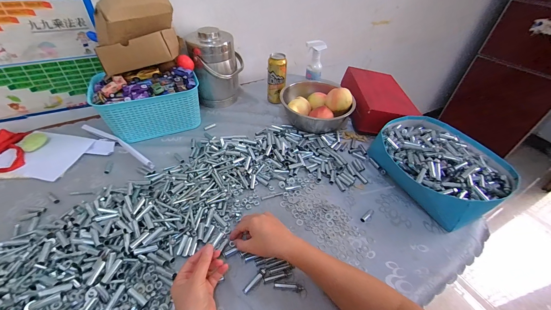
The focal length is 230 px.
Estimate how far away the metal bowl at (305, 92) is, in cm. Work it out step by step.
Edges: (281, 104), (356, 104)
Physical size ≈ 24.4 cm
Apparent size = 356 - 281 = 75 px
Distance from the camera = focal length × physical size / apparent size = 230 × 24.4 / 75 = 74.8 cm
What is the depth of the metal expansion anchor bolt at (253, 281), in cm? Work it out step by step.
Edges: (265, 269), (244, 293)
Physical size ≈ 5.8 cm
Apparent size = √((265 - 244)² + (293 - 269)²) = 32 px
Distance from the camera = focal length × physical size / apparent size = 230 × 5.8 / 32 = 41.7 cm
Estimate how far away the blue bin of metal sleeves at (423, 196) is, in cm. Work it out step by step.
Edges: (395, 118), (490, 211)
Physical size ≈ 34.4 cm
Apparent size = √((490 - 395)² + (211 - 118)²) = 133 px
Distance from the camera = focal length × physical size / apparent size = 230 × 34.4 / 133 = 59.5 cm
